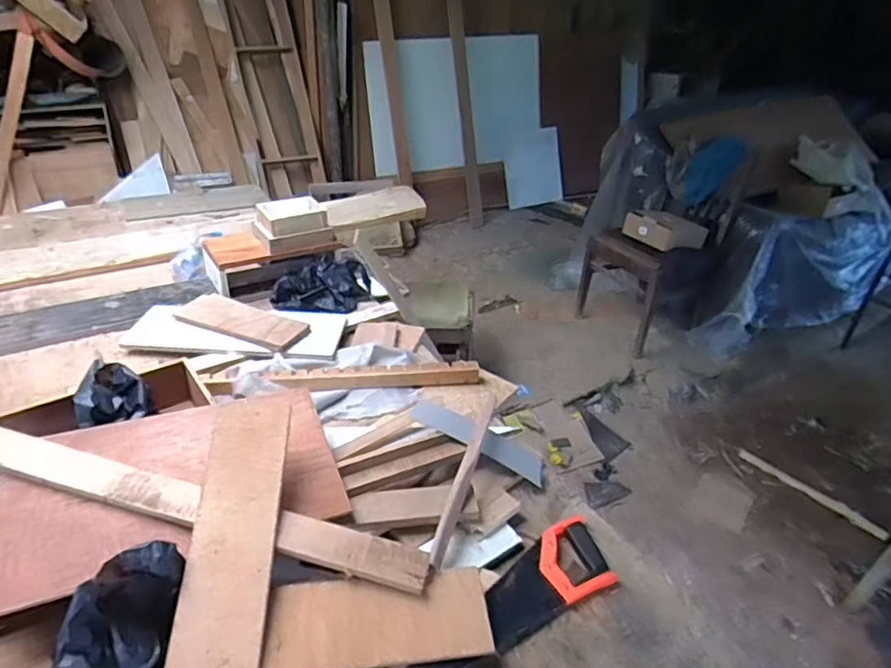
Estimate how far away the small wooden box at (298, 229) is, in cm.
163.8
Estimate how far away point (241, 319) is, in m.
1.391
